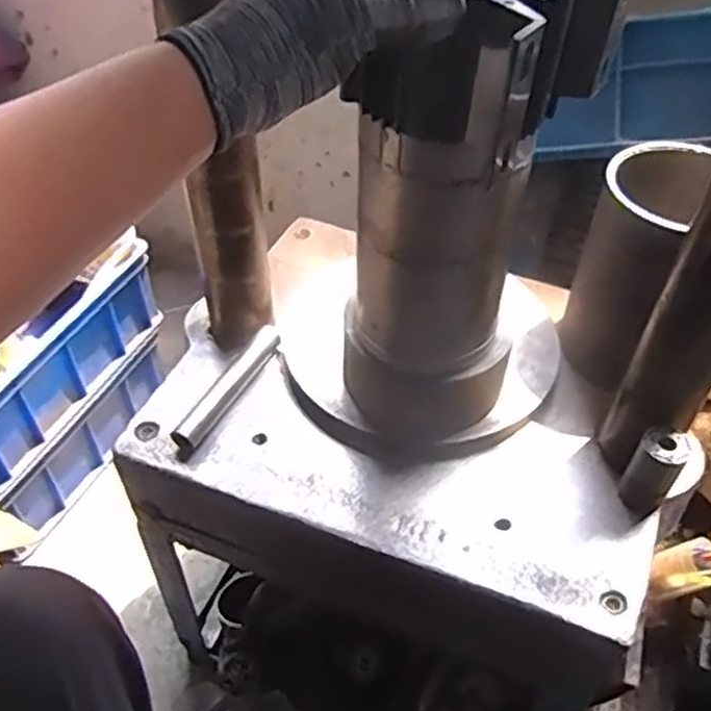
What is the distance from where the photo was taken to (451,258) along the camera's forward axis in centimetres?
51.5

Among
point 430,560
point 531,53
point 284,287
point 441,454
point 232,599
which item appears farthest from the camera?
point 232,599

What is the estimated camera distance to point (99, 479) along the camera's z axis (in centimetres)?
113.9

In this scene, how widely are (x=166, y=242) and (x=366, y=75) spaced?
1012 millimetres

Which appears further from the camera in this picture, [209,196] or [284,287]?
[284,287]

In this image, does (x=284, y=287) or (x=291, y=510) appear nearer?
(x=291, y=510)

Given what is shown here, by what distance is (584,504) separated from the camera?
0.61 metres

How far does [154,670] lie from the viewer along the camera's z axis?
91.9 centimetres

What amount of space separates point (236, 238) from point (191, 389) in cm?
14.6

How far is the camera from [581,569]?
56.9 cm

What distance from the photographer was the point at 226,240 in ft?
2.17

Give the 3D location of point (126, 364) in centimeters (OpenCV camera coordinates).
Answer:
(-34.8, 1.9, 113.8)

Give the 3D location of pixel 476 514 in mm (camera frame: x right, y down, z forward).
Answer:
(100, 134, 604)

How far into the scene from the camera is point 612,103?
2.463 feet

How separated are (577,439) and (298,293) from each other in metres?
0.32

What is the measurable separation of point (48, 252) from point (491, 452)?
41.4 cm

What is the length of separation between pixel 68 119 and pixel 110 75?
2.9 centimetres

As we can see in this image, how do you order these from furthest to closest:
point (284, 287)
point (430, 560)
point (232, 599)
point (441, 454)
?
point (232, 599) → point (284, 287) → point (441, 454) → point (430, 560)

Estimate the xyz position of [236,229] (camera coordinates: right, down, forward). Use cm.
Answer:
(-10.2, -10.5, 65.2)

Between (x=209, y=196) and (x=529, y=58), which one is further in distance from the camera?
(x=209, y=196)

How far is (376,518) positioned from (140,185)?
33.4 cm

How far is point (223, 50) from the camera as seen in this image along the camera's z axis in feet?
1.21

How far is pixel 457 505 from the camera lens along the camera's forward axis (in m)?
0.61
